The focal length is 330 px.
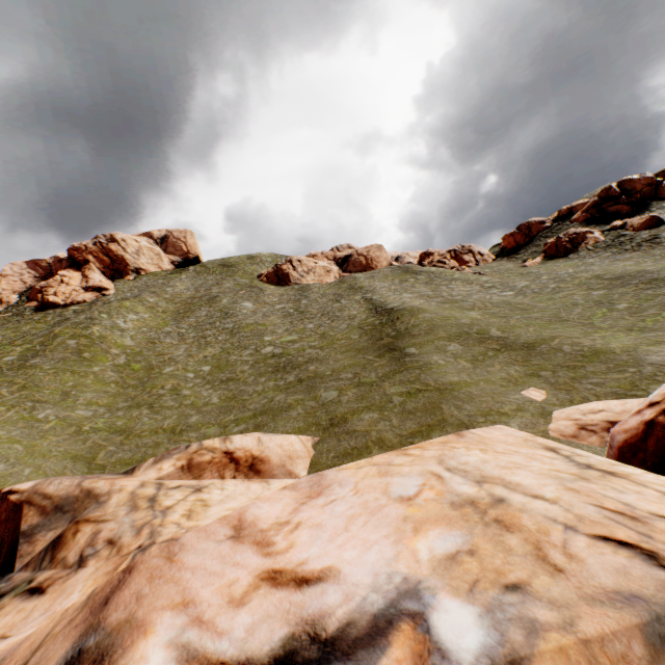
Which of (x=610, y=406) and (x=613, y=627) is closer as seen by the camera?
(x=613, y=627)

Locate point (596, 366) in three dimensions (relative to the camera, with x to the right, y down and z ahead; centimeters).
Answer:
(1260, 161, 1584)

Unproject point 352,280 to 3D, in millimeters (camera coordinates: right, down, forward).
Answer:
(3239, -8389, 53156)

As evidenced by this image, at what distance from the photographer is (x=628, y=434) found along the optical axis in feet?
23.1

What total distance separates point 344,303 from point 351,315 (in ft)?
16.8

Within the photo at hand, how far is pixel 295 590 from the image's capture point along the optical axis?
259cm

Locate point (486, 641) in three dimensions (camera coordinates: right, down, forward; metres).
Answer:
(0.89, 1.78, 1.92)

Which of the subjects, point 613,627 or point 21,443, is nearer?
point 613,627

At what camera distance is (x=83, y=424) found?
21.2 m

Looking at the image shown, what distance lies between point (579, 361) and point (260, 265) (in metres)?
68.5

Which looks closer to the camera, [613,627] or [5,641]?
[613,627]

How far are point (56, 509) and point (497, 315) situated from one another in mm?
28021

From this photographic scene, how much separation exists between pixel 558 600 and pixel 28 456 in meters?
22.9

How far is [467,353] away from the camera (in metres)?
20.5

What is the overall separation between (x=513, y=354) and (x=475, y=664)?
64.7 ft

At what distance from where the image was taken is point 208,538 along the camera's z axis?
11.0 feet

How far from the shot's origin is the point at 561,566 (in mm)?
2377

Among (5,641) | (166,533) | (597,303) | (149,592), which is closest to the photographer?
(149,592)

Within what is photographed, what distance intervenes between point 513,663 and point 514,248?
6619 centimetres

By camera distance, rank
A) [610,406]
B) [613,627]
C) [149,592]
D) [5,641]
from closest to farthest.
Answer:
[613,627]
[149,592]
[5,641]
[610,406]

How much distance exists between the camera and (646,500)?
339 centimetres

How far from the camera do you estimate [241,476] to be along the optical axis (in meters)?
13.0

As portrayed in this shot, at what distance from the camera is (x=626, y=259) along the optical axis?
34.3 meters
